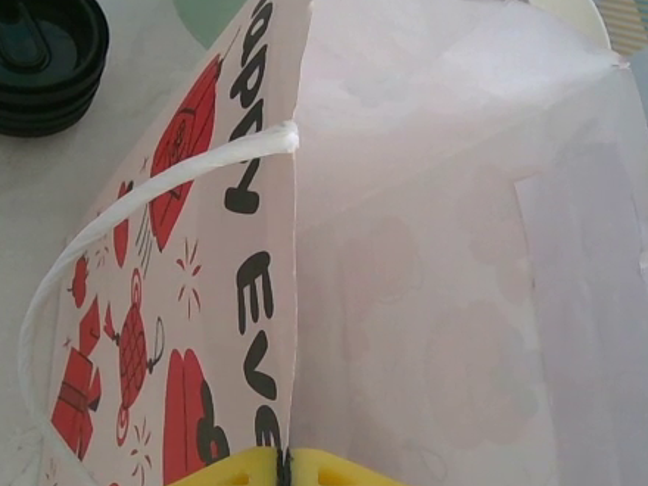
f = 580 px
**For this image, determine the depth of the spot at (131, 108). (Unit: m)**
roughly 0.378 m

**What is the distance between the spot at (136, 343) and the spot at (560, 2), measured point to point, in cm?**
roughly 37.7 cm

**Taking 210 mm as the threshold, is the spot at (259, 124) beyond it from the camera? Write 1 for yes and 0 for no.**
0

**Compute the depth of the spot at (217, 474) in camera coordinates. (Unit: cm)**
roughly 7.8 cm

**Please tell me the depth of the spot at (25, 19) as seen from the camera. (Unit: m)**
roughly 0.310 m

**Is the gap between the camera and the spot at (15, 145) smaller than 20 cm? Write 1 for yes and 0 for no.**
0

